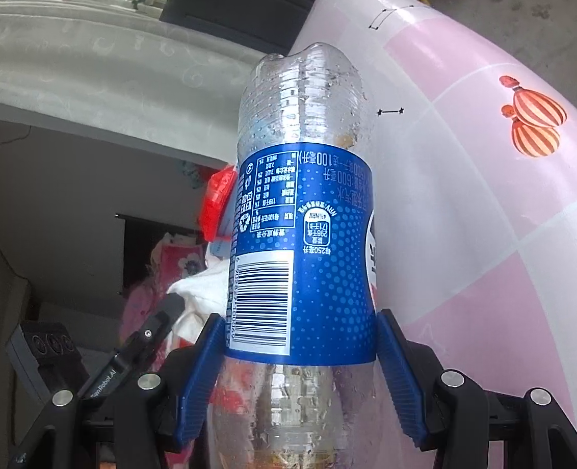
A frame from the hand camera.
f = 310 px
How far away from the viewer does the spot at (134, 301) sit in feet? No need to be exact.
roughly 9 feet
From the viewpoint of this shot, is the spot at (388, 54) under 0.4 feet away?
no
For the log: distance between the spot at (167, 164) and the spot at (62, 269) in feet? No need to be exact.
roughly 7 feet
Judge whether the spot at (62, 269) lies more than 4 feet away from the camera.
yes
